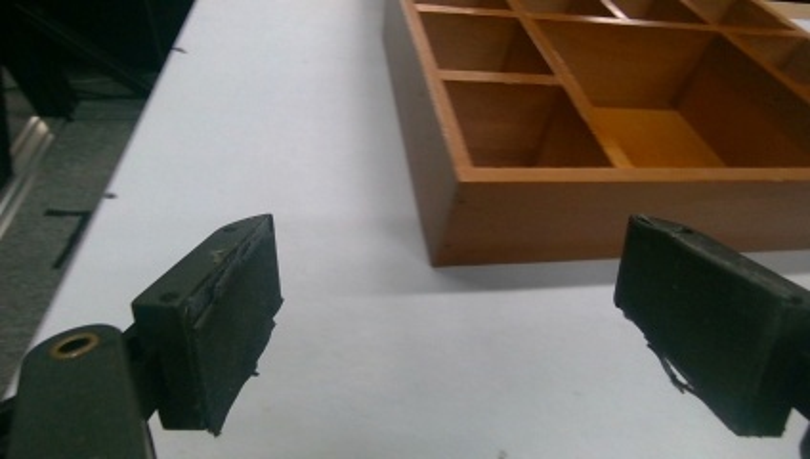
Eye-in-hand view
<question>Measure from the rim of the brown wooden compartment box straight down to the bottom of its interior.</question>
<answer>49 millimeters</answer>
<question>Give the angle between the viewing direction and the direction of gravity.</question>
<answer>40°</answer>
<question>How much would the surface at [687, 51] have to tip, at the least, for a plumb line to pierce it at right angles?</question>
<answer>85°</answer>
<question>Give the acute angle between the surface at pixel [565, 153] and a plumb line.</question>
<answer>1°</answer>
